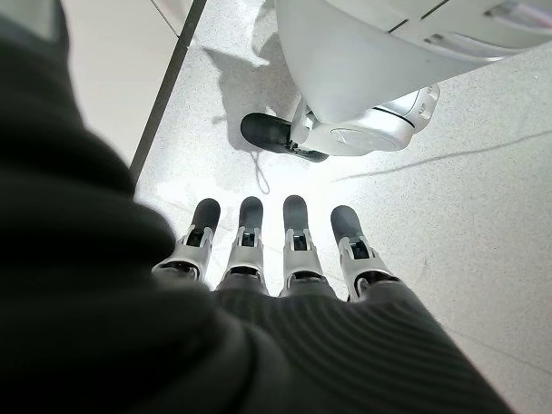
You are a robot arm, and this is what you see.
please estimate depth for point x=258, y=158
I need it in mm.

511 mm.

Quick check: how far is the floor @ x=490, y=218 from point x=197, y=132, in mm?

563 mm.

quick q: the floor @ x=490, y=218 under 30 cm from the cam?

No.

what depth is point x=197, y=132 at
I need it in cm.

49.9 cm.

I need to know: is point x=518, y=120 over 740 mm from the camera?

No.

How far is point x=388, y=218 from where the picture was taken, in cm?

52.8 cm.

